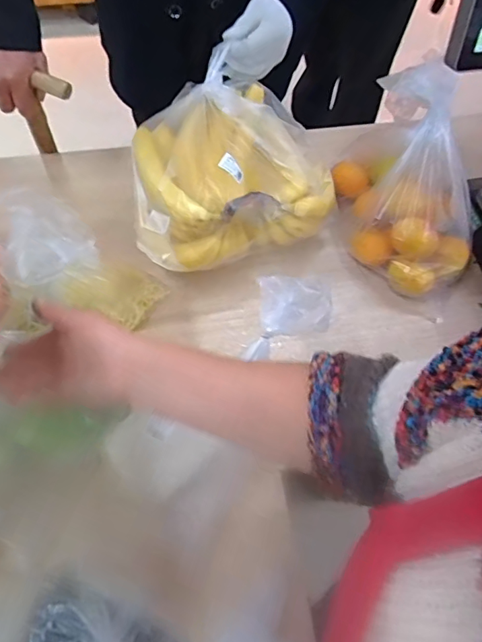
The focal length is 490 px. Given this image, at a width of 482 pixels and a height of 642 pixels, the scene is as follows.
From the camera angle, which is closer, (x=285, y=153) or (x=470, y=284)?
(x=285, y=153)

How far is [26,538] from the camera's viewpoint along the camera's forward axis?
566 millimetres

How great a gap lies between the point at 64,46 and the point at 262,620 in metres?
2.169

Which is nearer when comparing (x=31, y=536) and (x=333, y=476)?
(x=333, y=476)

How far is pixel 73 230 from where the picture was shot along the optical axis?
460mm

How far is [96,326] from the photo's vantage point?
430 millimetres

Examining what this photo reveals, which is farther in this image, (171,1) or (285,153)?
(171,1)

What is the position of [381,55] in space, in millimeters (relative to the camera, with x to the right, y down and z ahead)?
(383, -724, 1270)

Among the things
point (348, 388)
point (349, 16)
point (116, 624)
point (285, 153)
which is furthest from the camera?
point (349, 16)

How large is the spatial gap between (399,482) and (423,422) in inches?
1.74

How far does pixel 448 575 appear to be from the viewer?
9.50 inches

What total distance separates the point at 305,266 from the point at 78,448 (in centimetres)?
44.6

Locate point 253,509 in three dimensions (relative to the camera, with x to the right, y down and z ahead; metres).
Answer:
(0.014, 0.217, 0.584)

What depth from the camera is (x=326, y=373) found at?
0.417m

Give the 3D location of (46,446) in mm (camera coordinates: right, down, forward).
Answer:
(-223, 143, 569)

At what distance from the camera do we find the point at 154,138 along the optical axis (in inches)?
27.16

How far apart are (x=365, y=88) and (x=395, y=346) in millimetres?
1048

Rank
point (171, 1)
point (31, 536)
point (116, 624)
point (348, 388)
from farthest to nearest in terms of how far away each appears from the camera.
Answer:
1. point (171, 1)
2. point (31, 536)
3. point (116, 624)
4. point (348, 388)

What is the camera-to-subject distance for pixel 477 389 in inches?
10.68

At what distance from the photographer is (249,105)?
67.7cm

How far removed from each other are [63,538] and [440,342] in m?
0.574

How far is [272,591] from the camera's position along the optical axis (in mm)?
518

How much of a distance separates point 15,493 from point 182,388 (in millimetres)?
276
